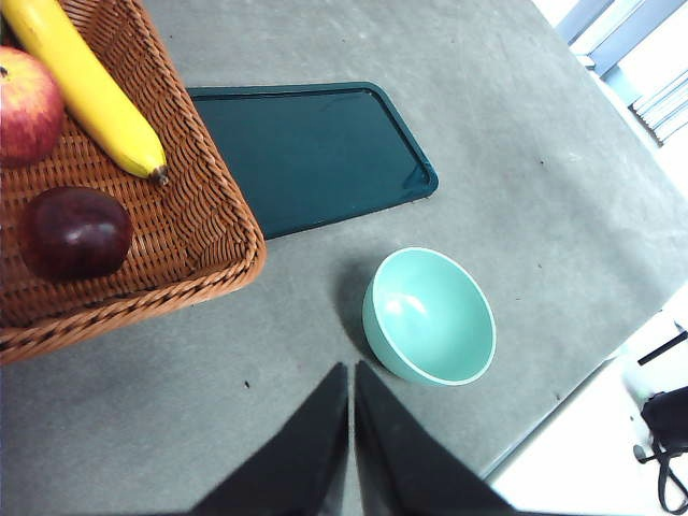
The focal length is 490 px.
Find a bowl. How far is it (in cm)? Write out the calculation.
Position in the image: (430, 316)
Opposite edges: (429, 249), (429, 384)
Size in pixels = 384 - 249 = 135 px
Physical size ≈ 11.8 cm
Depth = focal length × physical size / size in pixels = 490 × 11.8 / 135 = 42.8 cm
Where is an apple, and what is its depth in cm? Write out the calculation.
Position in the image: (27, 105)
Opposite edges: (32, 56), (32, 162)
Size in pixels = 162 - 56 = 106 px
Physical size ≈ 6.7 cm
Depth = focal length × physical size / size in pixels = 490 × 6.7 / 106 = 31.0 cm
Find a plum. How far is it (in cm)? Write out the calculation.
Position in the image: (74, 231)
Opposite edges: (76, 187), (76, 281)
Size in pixels = 281 - 187 = 94 px
Physical size ≈ 5.6 cm
Depth = focal length × physical size / size in pixels = 490 × 5.6 / 94 = 29.2 cm
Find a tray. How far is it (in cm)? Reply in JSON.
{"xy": [312, 151], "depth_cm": 49.7}
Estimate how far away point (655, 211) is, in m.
0.815
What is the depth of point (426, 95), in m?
0.657
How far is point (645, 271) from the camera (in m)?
0.704
